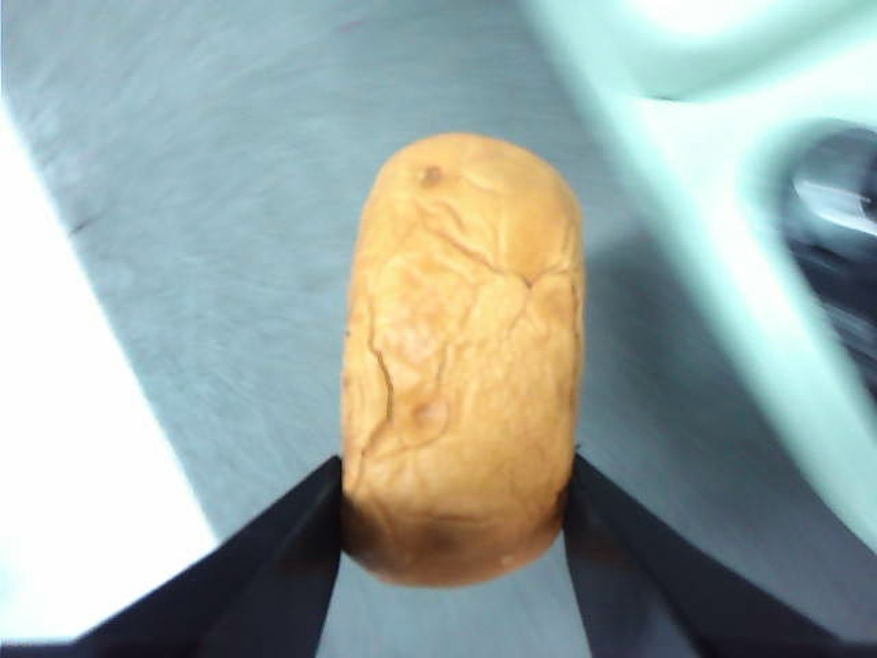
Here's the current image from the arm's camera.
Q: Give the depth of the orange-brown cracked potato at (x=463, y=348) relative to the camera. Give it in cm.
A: about 10.1 centimetres
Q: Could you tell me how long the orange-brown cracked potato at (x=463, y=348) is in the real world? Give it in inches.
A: about 3.2 inches
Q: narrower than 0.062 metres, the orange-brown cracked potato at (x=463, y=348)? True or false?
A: true
